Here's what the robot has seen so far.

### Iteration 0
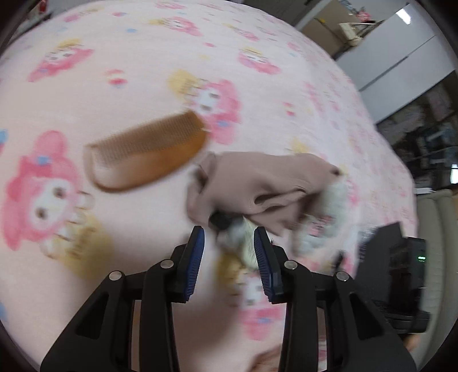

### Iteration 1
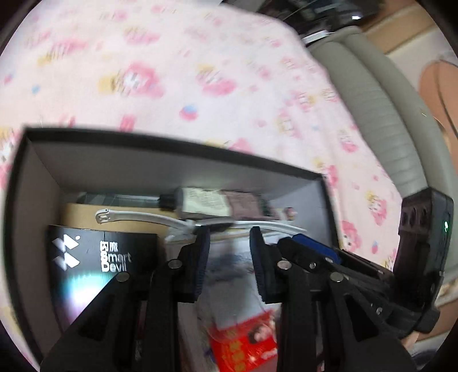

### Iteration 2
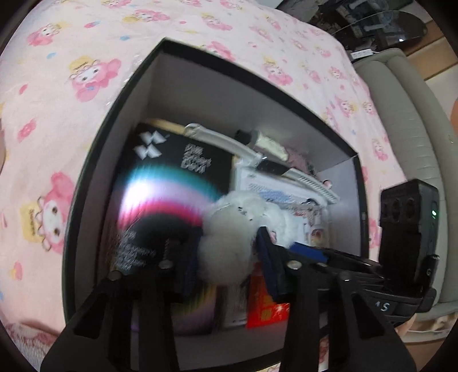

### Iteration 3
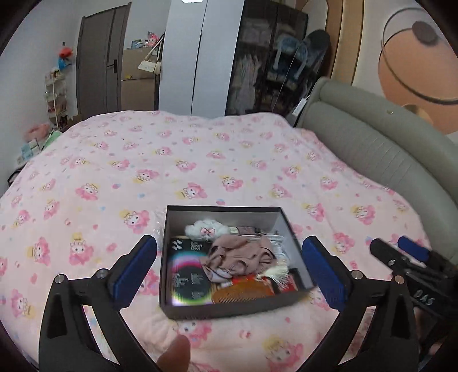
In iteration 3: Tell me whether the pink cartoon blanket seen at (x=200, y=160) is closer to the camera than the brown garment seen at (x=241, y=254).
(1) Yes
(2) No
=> 2
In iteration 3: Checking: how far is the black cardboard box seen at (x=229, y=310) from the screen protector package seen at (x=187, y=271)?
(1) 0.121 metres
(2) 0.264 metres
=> 1
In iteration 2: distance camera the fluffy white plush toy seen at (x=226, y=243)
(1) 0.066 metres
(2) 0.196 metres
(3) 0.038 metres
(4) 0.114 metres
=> 4
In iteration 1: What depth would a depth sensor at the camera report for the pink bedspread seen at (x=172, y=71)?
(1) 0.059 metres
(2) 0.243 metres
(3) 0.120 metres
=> 2
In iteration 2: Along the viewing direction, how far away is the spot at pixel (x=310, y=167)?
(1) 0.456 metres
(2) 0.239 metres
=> 2
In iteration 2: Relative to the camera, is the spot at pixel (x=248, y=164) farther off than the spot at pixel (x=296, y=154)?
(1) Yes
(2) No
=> 2
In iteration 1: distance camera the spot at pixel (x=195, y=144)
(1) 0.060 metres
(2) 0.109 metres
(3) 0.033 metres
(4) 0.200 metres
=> 2
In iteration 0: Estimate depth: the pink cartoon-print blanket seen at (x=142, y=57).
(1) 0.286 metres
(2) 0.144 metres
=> 2
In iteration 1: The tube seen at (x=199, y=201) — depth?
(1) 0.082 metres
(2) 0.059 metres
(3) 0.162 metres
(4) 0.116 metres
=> 3
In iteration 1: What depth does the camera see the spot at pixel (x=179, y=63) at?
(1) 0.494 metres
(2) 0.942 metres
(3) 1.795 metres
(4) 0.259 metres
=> 4
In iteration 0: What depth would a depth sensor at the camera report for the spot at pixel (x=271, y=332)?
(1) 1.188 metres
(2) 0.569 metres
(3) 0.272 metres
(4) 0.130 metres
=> 4
